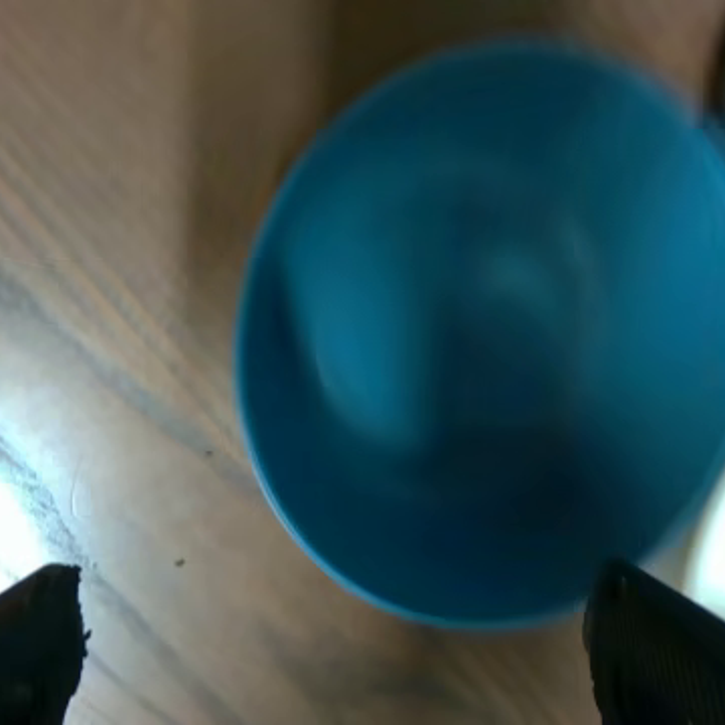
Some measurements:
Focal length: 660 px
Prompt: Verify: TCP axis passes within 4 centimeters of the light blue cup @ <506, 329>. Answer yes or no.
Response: No.

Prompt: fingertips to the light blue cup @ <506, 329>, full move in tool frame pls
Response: Right by 7.2 centimeters / down by 2.6 centimeters / forward by 16.1 centimeters.

